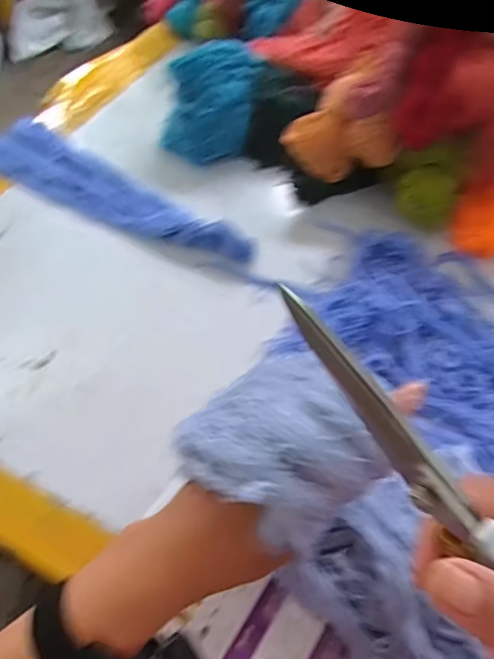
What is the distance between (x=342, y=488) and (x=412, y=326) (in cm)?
26.2

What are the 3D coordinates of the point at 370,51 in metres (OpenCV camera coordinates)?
(0.139, -0.311, 0.587)

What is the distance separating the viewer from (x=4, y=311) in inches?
21.97

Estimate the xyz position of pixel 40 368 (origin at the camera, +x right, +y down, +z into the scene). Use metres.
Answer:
(-0.202, 0.038, 0.514)

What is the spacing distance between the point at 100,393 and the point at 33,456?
78 millimetres

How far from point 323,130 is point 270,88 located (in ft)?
0.40

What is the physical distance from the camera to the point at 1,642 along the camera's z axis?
0.27 meters

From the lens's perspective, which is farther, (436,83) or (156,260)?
(156,260)

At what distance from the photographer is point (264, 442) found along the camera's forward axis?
0.841ft

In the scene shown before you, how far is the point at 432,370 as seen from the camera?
0.47 metres

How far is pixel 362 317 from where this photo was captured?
0.50 m

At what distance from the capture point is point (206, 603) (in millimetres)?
373

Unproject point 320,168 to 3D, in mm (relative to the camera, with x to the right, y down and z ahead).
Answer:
(87, -189, 618)

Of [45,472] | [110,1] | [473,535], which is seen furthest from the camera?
[110,1]

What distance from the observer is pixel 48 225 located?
24.91 inches

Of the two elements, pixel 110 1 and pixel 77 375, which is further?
pixel 110 1

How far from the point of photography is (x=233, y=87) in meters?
0.66

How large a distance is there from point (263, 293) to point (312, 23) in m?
0.40

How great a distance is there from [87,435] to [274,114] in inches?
17.90

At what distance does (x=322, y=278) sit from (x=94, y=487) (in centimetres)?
30.1

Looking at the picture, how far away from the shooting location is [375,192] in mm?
633

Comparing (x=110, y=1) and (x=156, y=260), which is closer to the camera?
(x=156, y=260)

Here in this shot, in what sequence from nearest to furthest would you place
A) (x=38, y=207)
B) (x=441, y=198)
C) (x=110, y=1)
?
(x=441, y=198) → (x=38, y=207) → (x=110, y=1)
